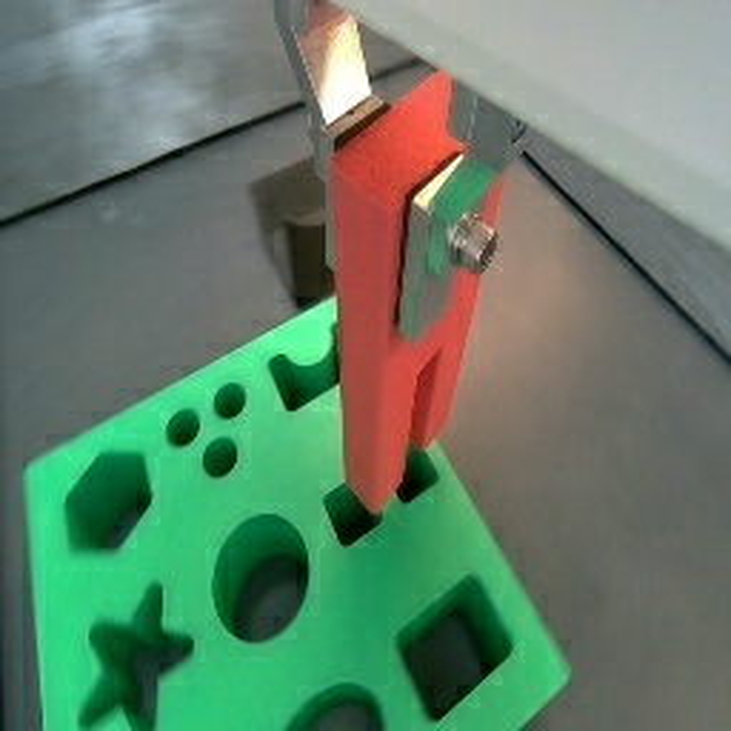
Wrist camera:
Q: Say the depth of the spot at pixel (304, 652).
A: roughly 226 millimetres
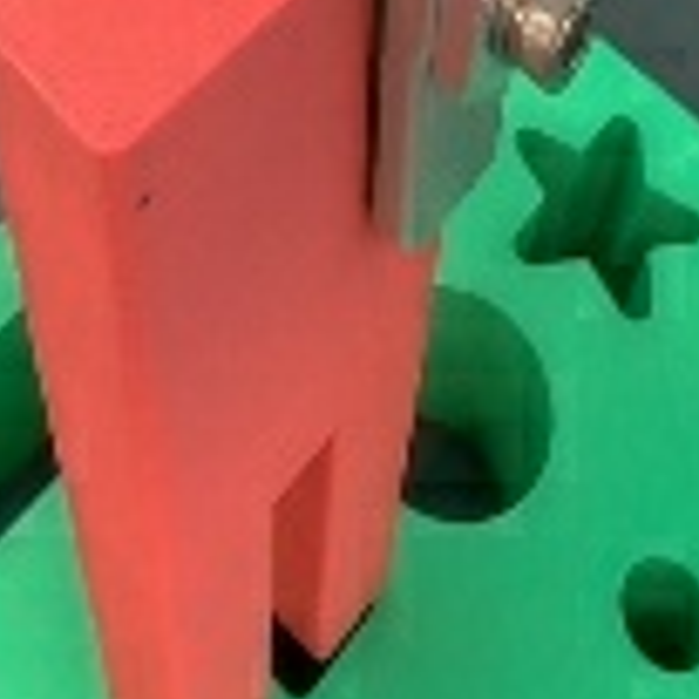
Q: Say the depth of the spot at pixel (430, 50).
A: roughly 119 millimetres
